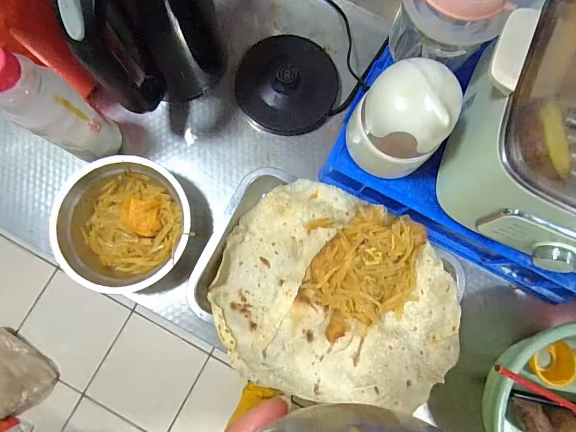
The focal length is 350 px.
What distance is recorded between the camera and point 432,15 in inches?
13.85

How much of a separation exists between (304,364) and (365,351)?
0.245 feet

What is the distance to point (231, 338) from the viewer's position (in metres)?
0.419

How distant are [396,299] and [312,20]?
1.397 feet

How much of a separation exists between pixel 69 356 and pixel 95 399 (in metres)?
0.173

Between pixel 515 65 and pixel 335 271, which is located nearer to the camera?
pixel 515 65

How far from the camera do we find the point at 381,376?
1.346 ft

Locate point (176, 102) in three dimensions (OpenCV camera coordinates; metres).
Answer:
(-0.161, -0.163, 0.504)

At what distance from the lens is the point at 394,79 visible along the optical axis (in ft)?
0.994

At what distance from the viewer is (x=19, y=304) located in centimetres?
127.2

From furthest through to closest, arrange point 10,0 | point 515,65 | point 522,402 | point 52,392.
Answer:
point 52,392
point 522,402
point 10,0
point 515,65

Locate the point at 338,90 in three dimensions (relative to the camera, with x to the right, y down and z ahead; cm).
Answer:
(7.3, -18.1, 50.2)

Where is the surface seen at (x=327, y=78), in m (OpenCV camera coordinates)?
(0.056, -0.195, 0.496)

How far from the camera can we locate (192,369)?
1216 mm

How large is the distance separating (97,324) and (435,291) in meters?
1.164

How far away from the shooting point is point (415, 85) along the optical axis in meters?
0.294

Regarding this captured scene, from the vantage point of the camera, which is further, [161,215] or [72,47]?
[161,215]

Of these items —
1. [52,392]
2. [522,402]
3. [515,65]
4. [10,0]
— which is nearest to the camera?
[515,65]

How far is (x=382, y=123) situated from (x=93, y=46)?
10.50 inches

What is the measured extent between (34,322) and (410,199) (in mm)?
1350

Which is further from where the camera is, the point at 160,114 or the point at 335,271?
the point at 160,114

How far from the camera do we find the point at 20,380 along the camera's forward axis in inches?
43.69

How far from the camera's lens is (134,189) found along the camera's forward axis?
47.5 cm
